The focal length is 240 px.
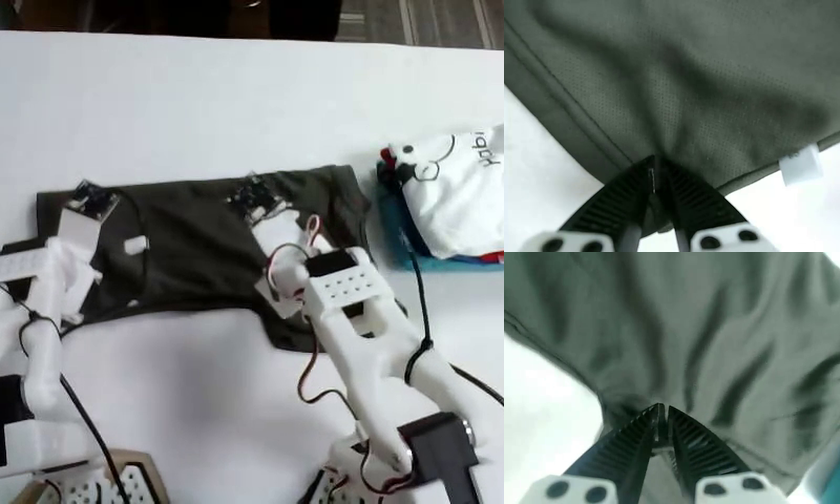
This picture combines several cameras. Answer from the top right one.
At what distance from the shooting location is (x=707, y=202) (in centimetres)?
9.1

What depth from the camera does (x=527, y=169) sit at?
134 millimetres

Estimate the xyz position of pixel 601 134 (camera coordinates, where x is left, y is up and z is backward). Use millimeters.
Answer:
(36, -4, -122)

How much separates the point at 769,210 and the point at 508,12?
0.16m

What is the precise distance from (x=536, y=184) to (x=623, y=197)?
7.2 cm

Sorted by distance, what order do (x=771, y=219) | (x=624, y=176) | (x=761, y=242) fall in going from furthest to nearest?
(x=771, y=219)
(x=624, y=176)
(x=761, y=242)

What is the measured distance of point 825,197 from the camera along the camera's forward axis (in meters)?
0.12

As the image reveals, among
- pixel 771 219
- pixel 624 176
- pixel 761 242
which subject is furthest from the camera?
pixel 771 219

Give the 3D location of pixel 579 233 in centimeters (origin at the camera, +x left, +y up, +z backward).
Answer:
(2.9, -3.4, -7.5)

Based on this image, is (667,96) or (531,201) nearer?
(667,96)

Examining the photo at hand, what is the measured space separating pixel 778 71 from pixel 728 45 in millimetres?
25

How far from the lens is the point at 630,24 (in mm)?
107

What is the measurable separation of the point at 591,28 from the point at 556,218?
0.11 m

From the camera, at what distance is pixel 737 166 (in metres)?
0.12

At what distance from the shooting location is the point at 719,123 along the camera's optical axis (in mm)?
118

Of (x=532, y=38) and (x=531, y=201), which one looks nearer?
(x=532, y=38)

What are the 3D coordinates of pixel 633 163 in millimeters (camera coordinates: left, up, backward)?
(20, -20, -126)

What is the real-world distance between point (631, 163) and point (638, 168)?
0.01 m

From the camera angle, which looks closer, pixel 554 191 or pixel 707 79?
pixel 707 79

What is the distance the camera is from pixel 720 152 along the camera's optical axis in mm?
117

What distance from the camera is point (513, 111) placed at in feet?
0.41

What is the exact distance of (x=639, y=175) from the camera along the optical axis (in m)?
0.11

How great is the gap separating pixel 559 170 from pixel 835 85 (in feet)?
0.48
